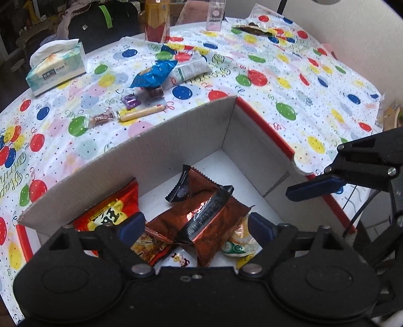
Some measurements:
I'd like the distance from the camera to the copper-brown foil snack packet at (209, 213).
17.0 cm
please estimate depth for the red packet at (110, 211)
17.0 cm
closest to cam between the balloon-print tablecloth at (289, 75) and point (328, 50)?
The balloon-print tablecloth at (289, 75)
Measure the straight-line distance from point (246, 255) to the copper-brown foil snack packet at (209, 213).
7.9 cm
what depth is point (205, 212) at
17.1 cm
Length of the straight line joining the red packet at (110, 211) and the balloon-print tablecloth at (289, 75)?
52.8 cm
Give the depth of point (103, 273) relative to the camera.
5.1 cm
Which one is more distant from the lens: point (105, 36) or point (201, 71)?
Point (105, 36)
